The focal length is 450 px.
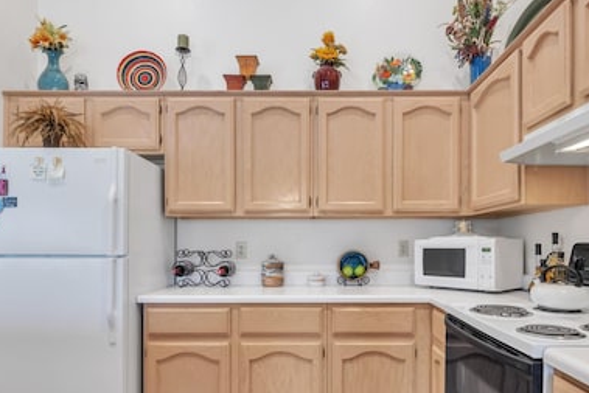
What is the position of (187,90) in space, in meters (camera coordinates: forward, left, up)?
(2.75, 0.63, 0.61)

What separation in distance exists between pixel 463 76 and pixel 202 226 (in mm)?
1942

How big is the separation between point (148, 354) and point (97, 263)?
21.4 inches

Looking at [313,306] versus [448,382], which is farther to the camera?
[313,306]

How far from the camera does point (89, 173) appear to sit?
2179 mm

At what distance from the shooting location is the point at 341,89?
2948mm

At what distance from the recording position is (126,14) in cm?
309

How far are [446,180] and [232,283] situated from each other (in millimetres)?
1462

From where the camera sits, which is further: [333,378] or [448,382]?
[333,378]

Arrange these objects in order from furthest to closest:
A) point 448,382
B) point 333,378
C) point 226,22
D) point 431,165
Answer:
point 226,22 > point 431,165 > point 333,378 > point 448,382

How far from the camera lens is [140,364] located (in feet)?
7.42

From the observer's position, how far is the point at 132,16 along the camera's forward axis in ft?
10.1

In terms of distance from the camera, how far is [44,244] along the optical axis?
2135 mm

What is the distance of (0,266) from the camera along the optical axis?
213 cm

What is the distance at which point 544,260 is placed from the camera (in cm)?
210

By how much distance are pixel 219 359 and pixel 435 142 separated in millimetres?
1711

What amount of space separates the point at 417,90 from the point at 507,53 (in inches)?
24.8

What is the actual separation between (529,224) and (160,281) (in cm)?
212

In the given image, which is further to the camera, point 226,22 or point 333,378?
point 226,22

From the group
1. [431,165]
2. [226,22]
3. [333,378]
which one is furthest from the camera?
[226,22]

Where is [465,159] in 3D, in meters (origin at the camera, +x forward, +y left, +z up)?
(2.57, -0.99, 0.21)

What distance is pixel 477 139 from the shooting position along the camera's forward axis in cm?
242

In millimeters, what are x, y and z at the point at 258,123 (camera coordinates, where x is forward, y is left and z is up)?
(2668, 201, 413)
